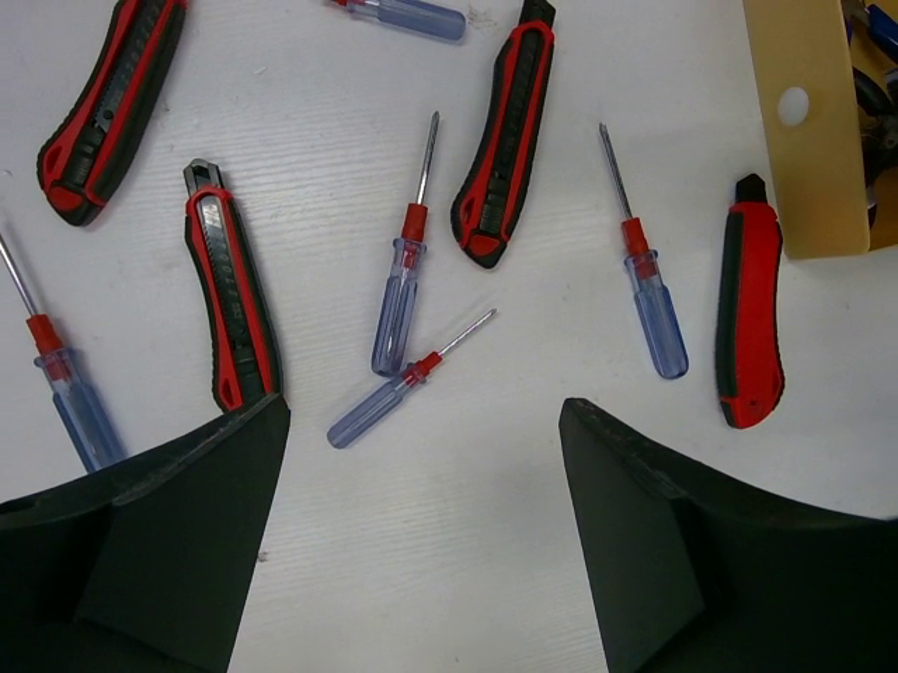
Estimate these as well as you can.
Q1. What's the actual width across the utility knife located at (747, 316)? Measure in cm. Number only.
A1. 3.4

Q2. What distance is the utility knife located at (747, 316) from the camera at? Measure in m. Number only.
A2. 0.337

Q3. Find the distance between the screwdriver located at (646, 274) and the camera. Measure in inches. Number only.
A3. 13.1

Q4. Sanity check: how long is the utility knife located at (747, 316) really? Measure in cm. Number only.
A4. 15.9

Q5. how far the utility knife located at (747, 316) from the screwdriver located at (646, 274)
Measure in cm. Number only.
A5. 6.9

